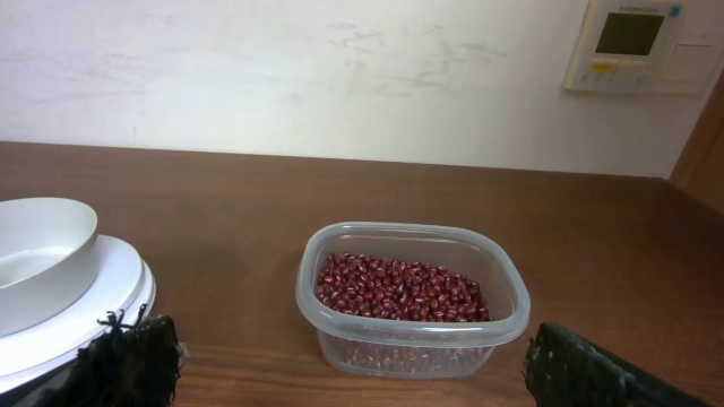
Q1. Can you tell me the distance from the gripper's fingers to the bowl at 63,221, in cm? No need to be exact. Reply in plain English.
A1. Measured from the fingertips, the bowl at 63,221 is 32cm away.

